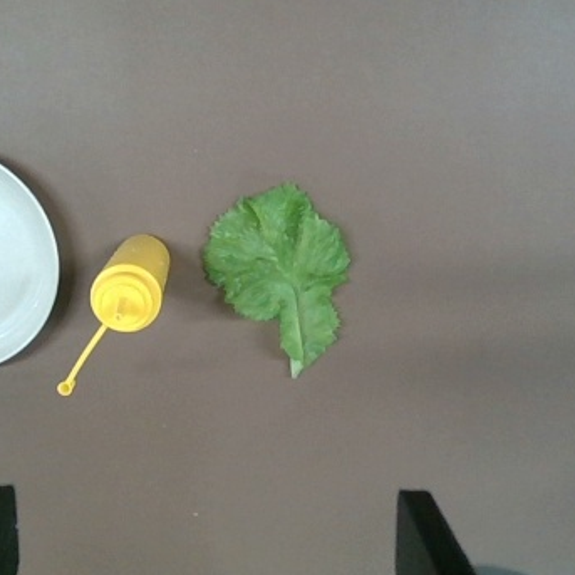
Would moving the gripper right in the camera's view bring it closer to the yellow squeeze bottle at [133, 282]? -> No.
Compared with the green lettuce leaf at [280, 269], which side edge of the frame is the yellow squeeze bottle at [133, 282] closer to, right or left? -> Left.
